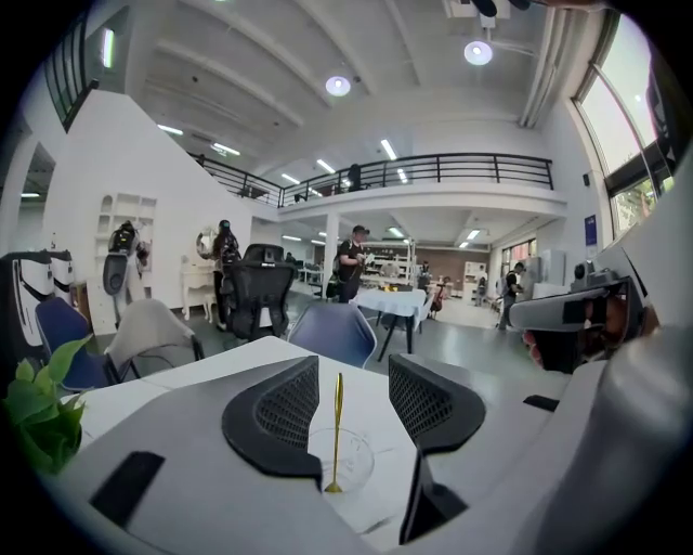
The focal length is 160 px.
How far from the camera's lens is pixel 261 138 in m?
4.394

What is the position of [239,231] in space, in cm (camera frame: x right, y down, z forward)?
(-221.9, -90.9, 285.9)

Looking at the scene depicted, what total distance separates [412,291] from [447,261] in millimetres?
4734

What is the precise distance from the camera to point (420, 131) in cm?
303.3

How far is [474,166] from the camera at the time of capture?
253.0cm

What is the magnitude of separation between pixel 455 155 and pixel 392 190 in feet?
5.350

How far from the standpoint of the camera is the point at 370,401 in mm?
303

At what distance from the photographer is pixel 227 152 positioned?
14.801 ft

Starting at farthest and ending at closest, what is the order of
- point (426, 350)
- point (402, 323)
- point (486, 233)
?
point (486, 233), point (426, 350), point (402, 323)

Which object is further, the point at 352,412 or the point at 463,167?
the point at 463,167

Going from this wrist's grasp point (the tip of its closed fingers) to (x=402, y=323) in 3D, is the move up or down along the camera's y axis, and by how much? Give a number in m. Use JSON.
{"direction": "down", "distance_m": 0.401}

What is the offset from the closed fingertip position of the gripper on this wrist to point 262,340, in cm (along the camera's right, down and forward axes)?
(-32.7, 18.0, 42.1)

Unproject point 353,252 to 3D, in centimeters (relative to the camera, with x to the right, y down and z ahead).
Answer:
(4.2, -35.1, 229.8)

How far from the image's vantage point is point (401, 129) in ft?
11.948

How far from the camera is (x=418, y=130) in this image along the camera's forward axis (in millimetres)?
3056

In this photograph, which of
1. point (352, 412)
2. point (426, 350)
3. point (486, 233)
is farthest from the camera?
point (486, 233)

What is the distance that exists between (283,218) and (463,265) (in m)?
6.549

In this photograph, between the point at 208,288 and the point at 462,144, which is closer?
the point at 208,288

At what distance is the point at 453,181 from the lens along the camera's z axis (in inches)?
110.05

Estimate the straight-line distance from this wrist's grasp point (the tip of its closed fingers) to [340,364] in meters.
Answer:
0.384

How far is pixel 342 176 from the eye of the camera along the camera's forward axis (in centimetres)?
410.7

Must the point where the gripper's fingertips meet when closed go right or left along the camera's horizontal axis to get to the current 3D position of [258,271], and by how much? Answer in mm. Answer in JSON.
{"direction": "left", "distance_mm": 679}

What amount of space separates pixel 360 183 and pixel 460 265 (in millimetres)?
4692

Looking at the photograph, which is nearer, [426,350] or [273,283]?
[273,283]

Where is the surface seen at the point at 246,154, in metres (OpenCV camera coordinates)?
(-4.173, -4.902, 4.993)

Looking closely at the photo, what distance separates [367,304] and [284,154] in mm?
6413

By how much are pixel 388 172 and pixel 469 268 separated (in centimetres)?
448.2
